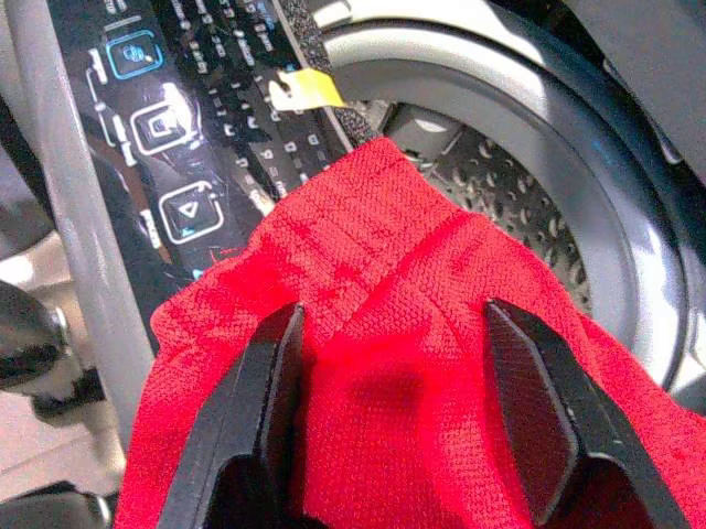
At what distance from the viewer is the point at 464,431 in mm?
97

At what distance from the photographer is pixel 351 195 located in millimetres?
117

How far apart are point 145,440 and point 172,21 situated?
12.4cm

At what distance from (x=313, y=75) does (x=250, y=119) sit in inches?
0.96

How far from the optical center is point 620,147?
374mm

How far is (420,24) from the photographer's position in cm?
37.5

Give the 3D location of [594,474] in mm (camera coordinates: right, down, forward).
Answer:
(37, 33, 68)

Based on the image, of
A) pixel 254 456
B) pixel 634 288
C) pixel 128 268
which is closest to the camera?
pixel 254 456

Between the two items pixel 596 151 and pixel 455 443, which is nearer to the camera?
pixel 455 443

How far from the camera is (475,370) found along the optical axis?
0.334 feet

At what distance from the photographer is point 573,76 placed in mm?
378

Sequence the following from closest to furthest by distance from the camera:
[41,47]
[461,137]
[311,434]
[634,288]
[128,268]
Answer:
[311,434] < [128,268] < [41,47] < [634,288] < [461,137]

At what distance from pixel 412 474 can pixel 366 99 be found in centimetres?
42.6

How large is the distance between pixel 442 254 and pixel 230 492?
7.2 centimetres

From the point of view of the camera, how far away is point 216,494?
0.06 metres

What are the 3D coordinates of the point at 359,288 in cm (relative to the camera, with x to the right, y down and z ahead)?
(0.1, 0.7, 10.5)

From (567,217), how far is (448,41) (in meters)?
0.20

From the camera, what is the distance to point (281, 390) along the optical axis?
0.08 meters

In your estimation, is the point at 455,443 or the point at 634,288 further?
the point at 634,288

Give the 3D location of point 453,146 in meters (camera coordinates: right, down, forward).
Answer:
(0.110, -0.124, 0.491)

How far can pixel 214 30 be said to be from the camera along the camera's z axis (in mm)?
141

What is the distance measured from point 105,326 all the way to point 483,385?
0.347ft

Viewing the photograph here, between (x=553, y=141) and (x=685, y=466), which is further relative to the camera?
(x=553, y=141)
